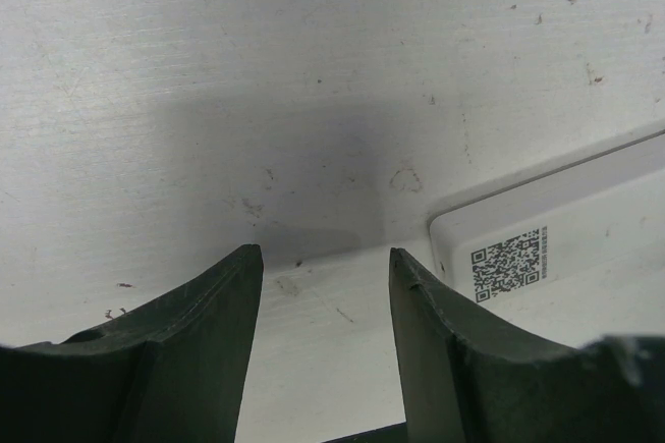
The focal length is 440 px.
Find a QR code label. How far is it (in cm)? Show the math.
Pixel: (508, 265)
Edge pixels: (473, 278), (545, 252)
Size in the image = √((545 - 473)² + (278 - 252)²) = 77 px
True size ≈ 2.8 cm
Distance from the camera = focal length × true size / size in the image = 440 × 2.8 / 77 = 16.0 cm
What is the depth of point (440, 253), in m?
0.16
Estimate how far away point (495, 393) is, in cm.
5.0
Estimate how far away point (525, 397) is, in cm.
4.7
